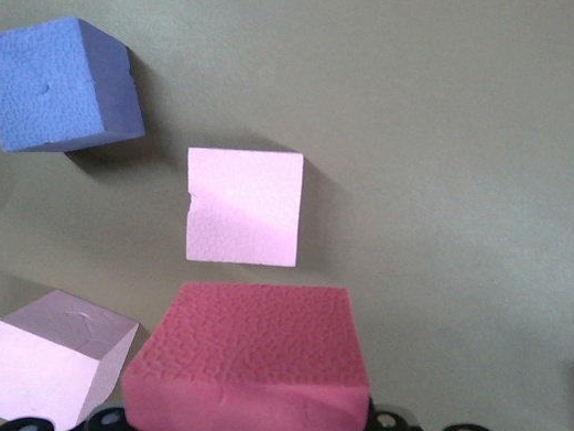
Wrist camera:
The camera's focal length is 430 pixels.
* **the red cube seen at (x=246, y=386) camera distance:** 9.8 centimetres.
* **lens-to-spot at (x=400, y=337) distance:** 29.6 centimetres.
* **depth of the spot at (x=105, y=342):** 26.4 centimetres.
